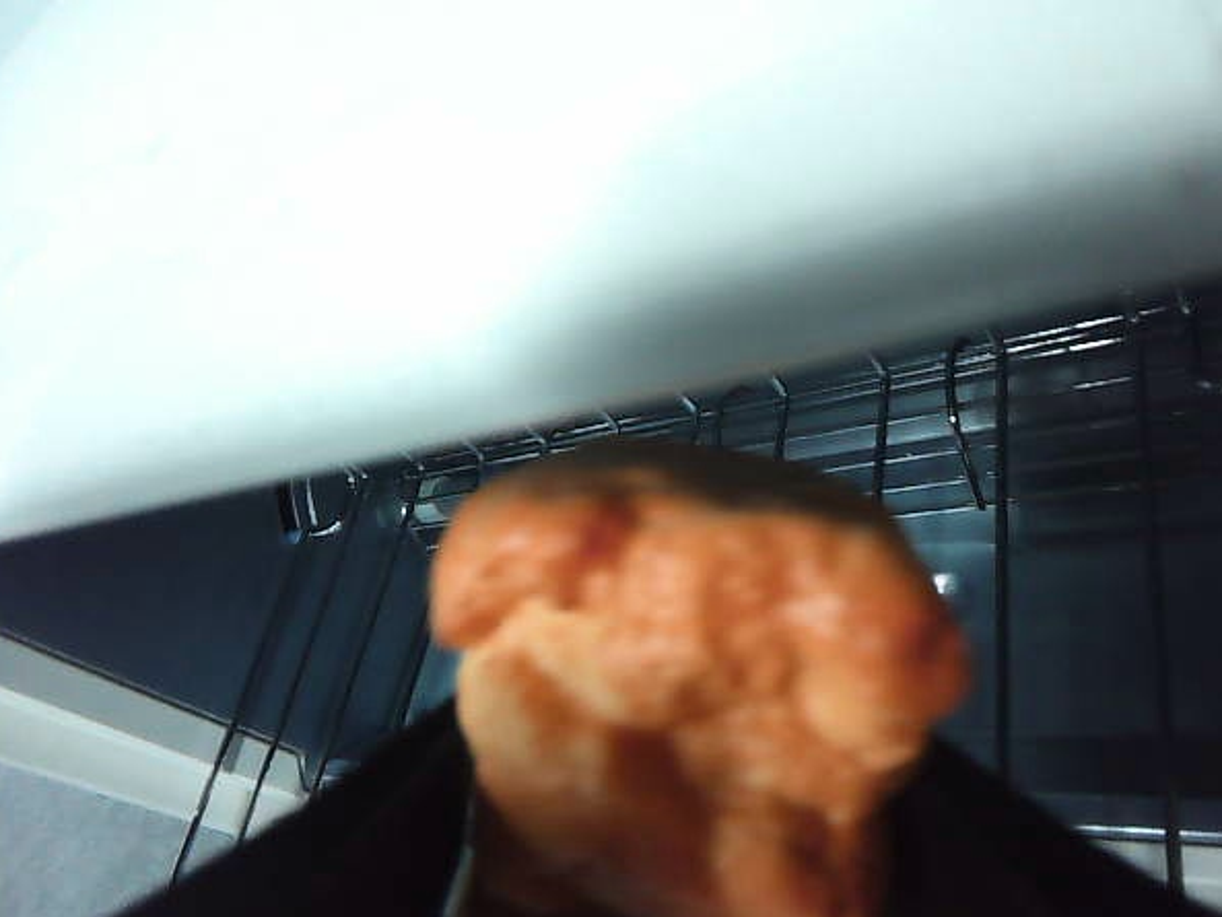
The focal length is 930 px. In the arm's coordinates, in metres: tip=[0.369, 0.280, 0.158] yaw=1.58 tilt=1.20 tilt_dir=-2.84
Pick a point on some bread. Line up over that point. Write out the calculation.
Bread: pixel (695, 691)
Spot straight below the gripper: (664, 714)
Error right in the image ~ 0.024 m
Error up in the image ~ -0.018 m (measured parallel to the ground, though from here the point appears above the landing spot)
Image right, in the arm's axes = (cos(yaw), sin(yaw)) = (cos(1.58), sin(1.58)) = (-0.009, 1.000)
Image up, in the arm's axes = (-sin(yaw), cos(yaw)) = (-1.000, -0.009)
Move = error right * image right + error up * image up = 0.024 * (-0.009, 1.000) + (-0.018) * (-1.000, -0.009) = (0.018, 0.024) m
Target = tip + move = (0.369, 0.280) + (0.018, 0.024) = (0.387, 0.304) m
Distance to move = sqrt(0.018**2 + 0.024**2) = 0.030 m
Lined up before the move (within 0.02 m)? 0.030 >= 0.02, so no
